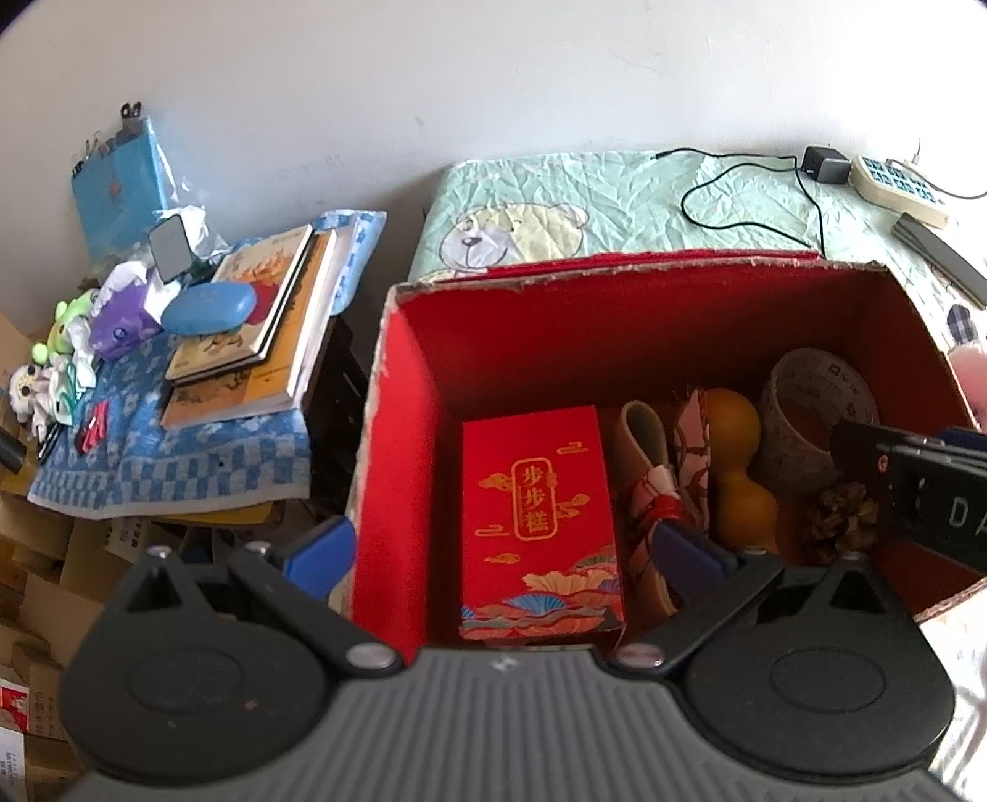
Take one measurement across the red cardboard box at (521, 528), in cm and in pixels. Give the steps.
True size ~ 8.0 cm
Edges: (462, 534), (612, 519)
Size in the image = sqrt((612 - 462)**2 + (534 - 519)**2) = 151 px
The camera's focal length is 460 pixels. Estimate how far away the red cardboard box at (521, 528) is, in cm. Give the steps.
Depth = focal length * true size / size in the image = 460 * 8.0 / 151 = 24.4 cm
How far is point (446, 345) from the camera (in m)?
0.263
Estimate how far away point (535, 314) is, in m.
0.243
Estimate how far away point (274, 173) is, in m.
0.556
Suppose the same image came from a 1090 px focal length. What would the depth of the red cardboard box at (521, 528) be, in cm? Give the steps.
Depth = focal length * true size / size in the image = 1090 * 8.0 / 151 = 57.7 cm
